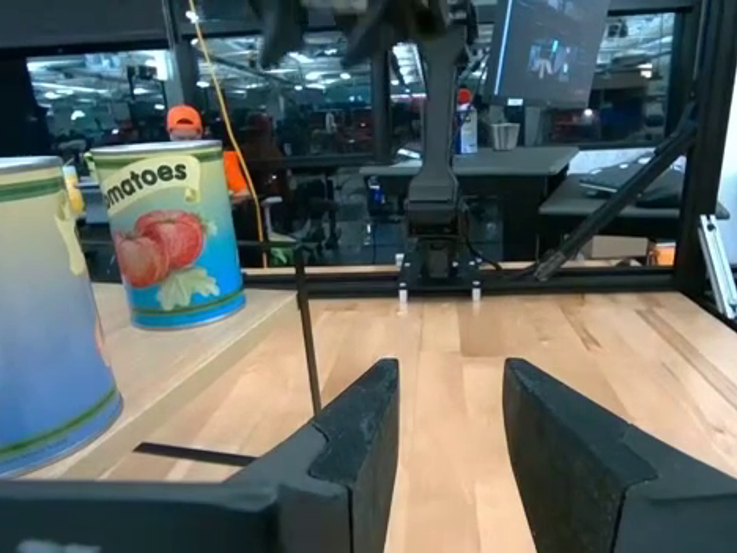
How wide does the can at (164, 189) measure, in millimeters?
62mm
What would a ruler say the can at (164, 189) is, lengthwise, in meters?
0.097m
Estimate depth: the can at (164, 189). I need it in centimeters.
26.0cm
